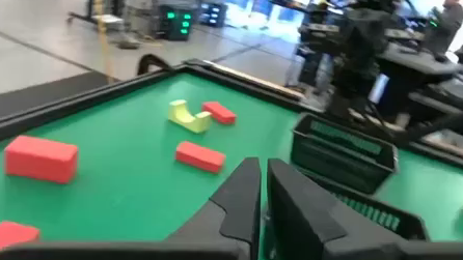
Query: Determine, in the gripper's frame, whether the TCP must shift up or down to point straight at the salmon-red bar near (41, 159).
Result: Down
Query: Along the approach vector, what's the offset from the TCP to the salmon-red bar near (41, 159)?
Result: Around 210 mm
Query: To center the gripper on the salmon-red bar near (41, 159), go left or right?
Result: Left
